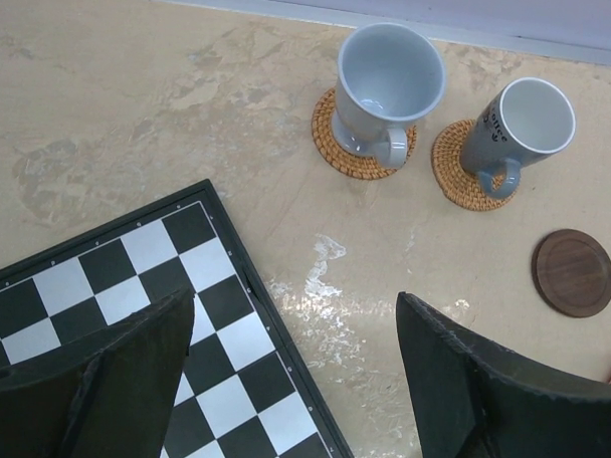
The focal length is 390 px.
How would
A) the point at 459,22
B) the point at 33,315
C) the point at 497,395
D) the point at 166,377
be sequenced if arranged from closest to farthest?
1. the point at 497,395
2. the point at 166,377
3. the point at 33,315
4. the point at 459,22

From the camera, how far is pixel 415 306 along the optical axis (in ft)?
0.40

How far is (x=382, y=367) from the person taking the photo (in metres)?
0.35

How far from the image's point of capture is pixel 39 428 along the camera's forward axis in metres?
0.06

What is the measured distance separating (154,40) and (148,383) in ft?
1.26

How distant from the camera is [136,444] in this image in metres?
0.10

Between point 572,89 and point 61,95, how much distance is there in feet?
1.78

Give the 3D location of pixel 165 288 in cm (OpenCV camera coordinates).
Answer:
(-11.4, 4.9, 32.0)

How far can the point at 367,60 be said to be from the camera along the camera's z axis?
0.33 meters

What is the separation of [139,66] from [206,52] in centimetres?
6.7

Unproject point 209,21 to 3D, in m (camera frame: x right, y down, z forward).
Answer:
(-0.099, -0.214, 0.408)

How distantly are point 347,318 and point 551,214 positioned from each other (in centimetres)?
24.6

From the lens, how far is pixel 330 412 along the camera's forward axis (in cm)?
31.4

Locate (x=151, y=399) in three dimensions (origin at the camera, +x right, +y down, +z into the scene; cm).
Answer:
(-4.3, 4.7, 10.7)

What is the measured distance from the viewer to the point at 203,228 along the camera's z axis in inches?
13.22

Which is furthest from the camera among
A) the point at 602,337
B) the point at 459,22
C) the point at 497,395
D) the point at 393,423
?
the point at 459,22

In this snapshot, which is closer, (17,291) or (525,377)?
(525,377)

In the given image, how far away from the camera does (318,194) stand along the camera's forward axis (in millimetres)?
377

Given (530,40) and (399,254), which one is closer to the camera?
(399,254)

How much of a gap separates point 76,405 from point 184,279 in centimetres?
25.6

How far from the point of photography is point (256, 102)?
392 mm

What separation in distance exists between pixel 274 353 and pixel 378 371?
0.10m

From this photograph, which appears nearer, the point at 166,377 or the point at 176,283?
the point at 166,377
